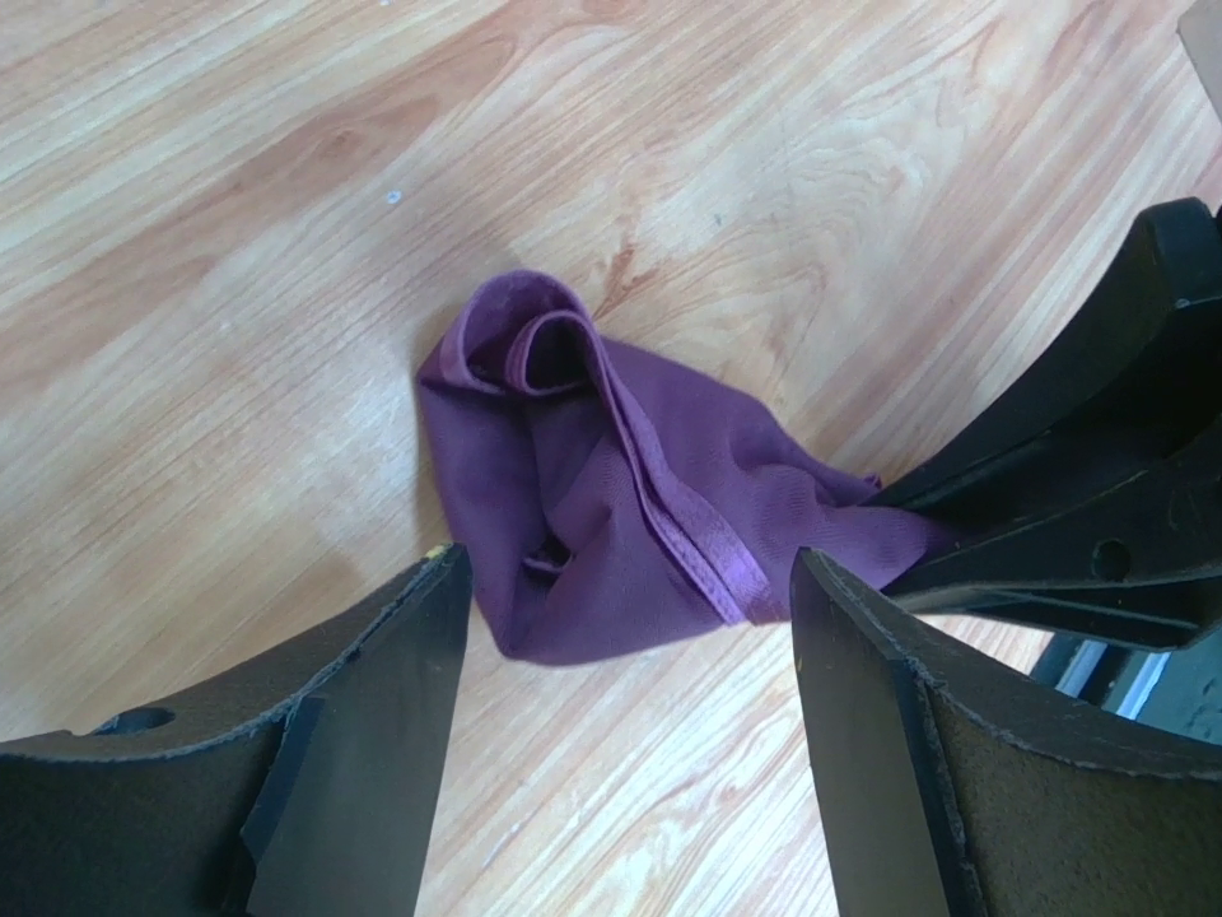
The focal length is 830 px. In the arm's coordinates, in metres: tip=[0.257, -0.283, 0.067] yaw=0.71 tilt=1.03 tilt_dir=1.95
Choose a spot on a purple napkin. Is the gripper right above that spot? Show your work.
Purple napkin: at (637, 498)
Spot straight below the gripper: (532, 560)
Offset right in the image ≈ 0.013 m
Offset up in the image ≈ 0.014 m
Image right, in the arm's axes = (cos(yaw), sin(yaw)) = (cos(0.71), sin(0.71)) = (0.758, 0.652)
Image up, in the arm's axes = (-sin(yaw), cos(yaw)) = (-0.652, 0.758)
Move = offset right × image right + offset up × image up = 0.013 × (0.758, 0.652) + 0.014 × (-0.652, 0.758) = (0.001, 0.019) m
Target = tip + move = (0.257, -0.283) + (0.001, 0.019) = (0.258, -0.264) m
Length of the move = √(0.001² + 0.019²) = 0.019 m
Lined up (within 0.02 m)? 0.019 < 0.02, so yes
